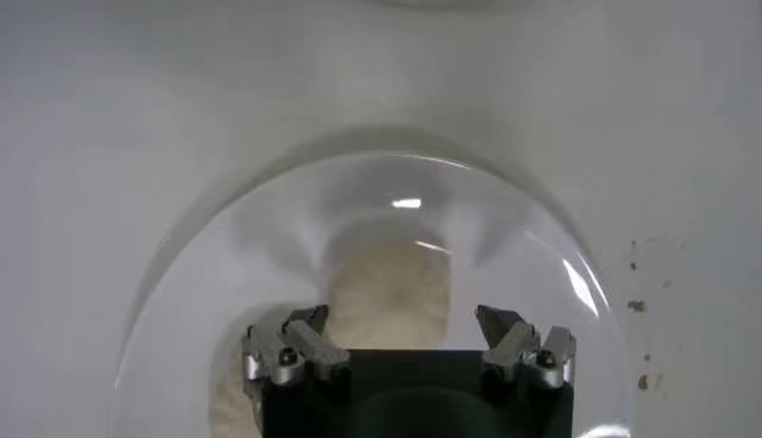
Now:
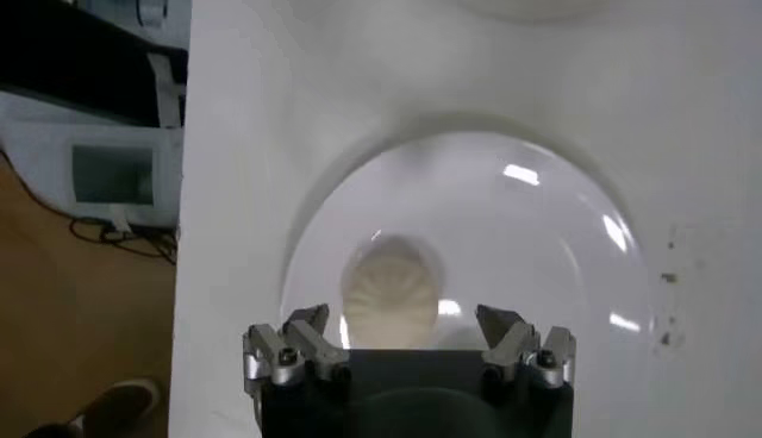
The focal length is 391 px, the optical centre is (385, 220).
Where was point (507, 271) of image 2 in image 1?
[442, 331]
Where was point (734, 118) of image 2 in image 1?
[676, 108]
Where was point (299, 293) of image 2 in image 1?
[147, 413]
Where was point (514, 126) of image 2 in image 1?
[428, 141]
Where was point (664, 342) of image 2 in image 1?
[643, 387]
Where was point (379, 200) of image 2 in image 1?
[253, 261]
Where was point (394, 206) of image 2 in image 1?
[277, 266]
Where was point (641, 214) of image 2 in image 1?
[594, 233]
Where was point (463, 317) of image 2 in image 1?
hidden
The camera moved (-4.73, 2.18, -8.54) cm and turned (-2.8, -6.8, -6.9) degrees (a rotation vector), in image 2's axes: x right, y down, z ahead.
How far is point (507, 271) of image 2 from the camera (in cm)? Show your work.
Same point in image 1: (442, 331)
Lens distortion: small
Without the rotation = (442, 331) rotated by (2.8, 6.8, 6.9) degrees = (476, 322)
Parallax in y = 322 - 271 = 51 px
Pixels from centre = 322 - 220 = 102 px
Depth = (focal length * move down - pixels from centre * move ahead) / parallax = (391 * 2.18 - 102 * (-8.54)) / 51 = (852.38 - (-871.08)) / 51 = 1723.46 / 51 = 33.8 cm
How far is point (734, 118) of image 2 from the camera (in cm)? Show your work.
Same point in image 1: (676, 108)
Lens distortion: small
Without the rotation = (676, 108) rotated by (2.8, 6.8, 6.9) degrees = (775, 117)
Parallax in x = 775 - 734 = 41 px
Pixels from centre = 775 - 385 = 390 px
Depth = (focal length * move right - pixels from centre * move ahead) / parallax = (391 * (-4.73) - 390 * (-8.54)) / 41 = (-1849.43 - (-3330.6)) / 41 = 1481.17 / 41 = 36.1 cm
